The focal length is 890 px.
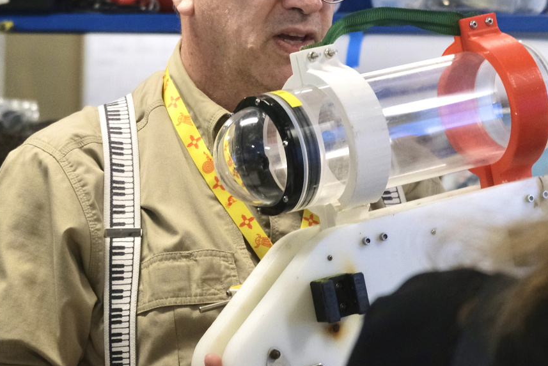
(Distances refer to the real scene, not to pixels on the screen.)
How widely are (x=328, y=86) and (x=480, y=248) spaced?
29 centimetres

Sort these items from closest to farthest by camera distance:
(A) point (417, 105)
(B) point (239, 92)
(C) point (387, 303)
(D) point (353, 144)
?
1. (C) point (387, 303)
2. (D) point (353, 144)
3. (A) point (417, 105)
4. (B) point (239, 92)

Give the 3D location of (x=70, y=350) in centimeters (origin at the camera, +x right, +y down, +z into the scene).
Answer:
(-28, 23, 126)

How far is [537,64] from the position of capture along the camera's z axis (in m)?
1.08

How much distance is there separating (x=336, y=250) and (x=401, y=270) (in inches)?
3.5

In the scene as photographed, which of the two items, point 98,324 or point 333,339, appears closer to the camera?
point 333,339

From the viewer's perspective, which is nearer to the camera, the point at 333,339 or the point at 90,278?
the point at 333,339

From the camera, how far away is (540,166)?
200 centimetres

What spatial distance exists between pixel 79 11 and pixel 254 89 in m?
1.11

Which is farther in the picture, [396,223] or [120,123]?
[120,123]

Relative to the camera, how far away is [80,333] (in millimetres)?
1273

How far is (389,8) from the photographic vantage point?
106 centimetres

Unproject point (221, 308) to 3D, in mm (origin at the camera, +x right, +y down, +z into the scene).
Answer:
(-74, 177, 1279)

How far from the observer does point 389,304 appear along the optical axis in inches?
28.8

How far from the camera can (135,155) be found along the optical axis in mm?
1311

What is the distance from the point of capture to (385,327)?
2.37ft

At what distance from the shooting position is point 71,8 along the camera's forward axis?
2.43 metres

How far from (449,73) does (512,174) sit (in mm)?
170

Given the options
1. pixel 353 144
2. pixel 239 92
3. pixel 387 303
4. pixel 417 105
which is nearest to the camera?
pixel 387 303

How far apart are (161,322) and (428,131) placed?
45cm

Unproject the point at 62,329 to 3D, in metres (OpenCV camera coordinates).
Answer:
(-0.29, 0.20, 1.24)

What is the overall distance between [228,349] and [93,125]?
53 centimetres

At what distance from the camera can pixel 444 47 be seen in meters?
2.32
